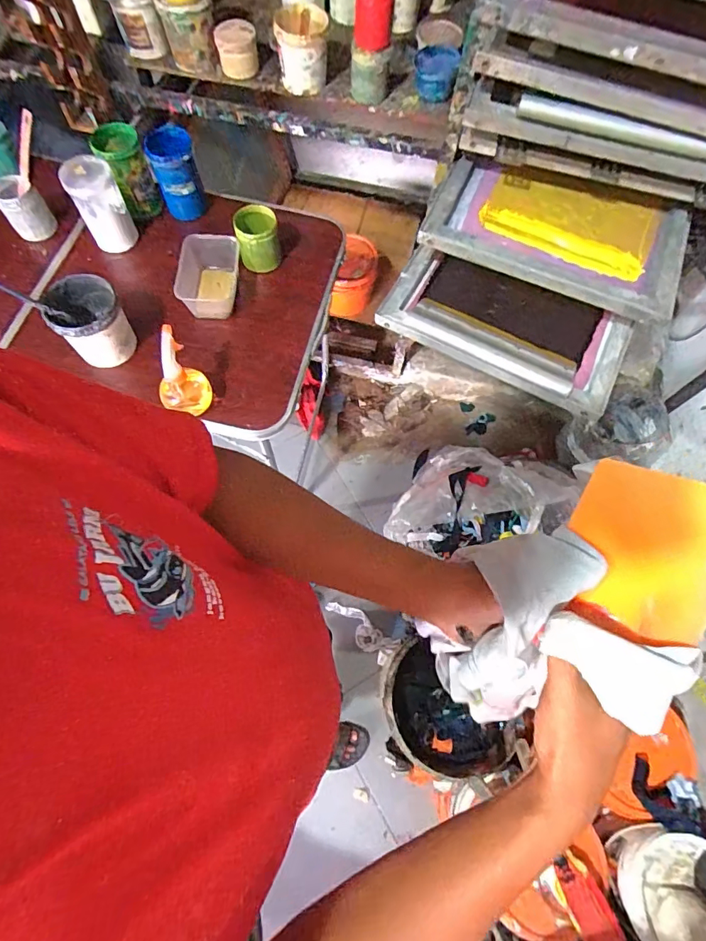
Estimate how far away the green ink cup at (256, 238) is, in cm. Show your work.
Edge pixels: (252, 203), (261, 274)
Physical span ≈ 15.6 cm
Apparent span = √((261 - 252)² + (274 - 203)²) = 72 px
Focal length ≈ 460 px
Depth = focal length × physical span / apparent span = 460 × 15.6 / 72 = 99.7 cm
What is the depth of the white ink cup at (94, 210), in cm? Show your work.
Edge pixels: (76, 156), (124, 253)
Physical span ≈ 23.0 cm
Apparent span = √((124 - 76)² + (253 - 156)²) = 108 px
Depth = focal length × physical span / apparent span = 460 × 23.0 / 108 = 98.0 cm
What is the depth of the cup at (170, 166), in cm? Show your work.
Edge pixels: (160, 126), (197, 219)
Physical span ≈ 22.3 cm
Apparent span = √((197 - 160)² + (219 - 126)²) = 100 px
Depth = focal length × physical span / apparent span = 460 × 22.3 / 100 = 102.6 cm
